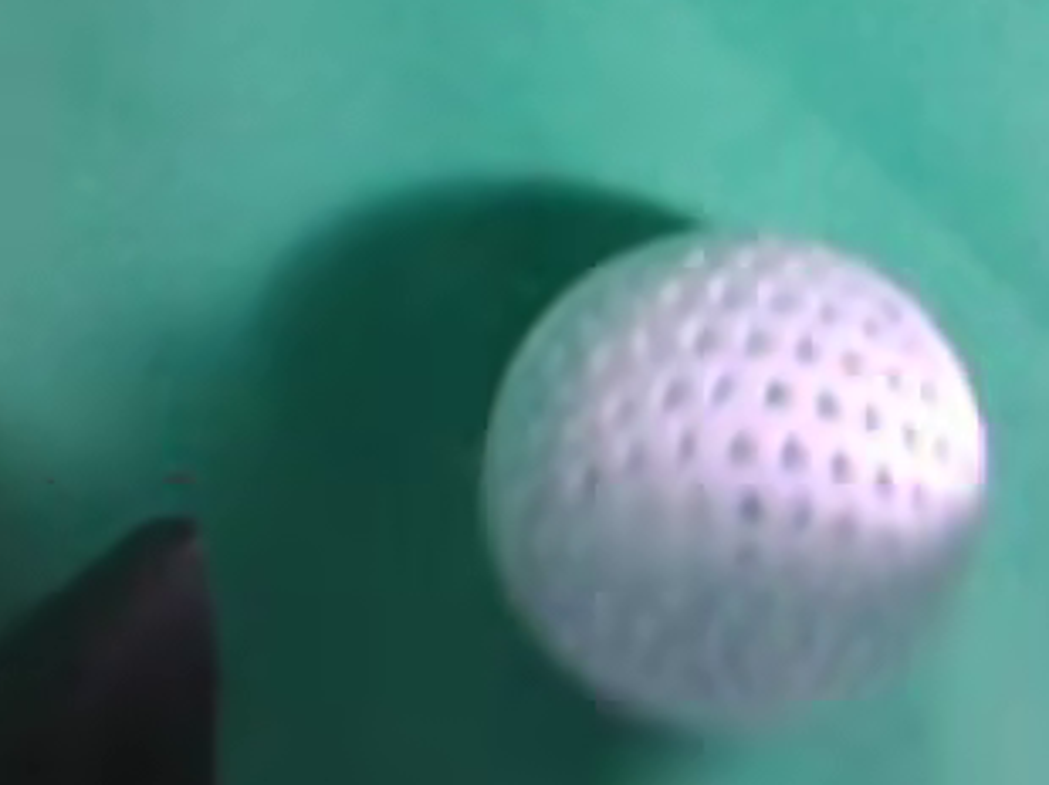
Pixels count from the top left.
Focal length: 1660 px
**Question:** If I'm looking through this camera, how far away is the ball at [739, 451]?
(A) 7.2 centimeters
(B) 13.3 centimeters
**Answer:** B

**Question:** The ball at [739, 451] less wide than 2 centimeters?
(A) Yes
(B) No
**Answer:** B

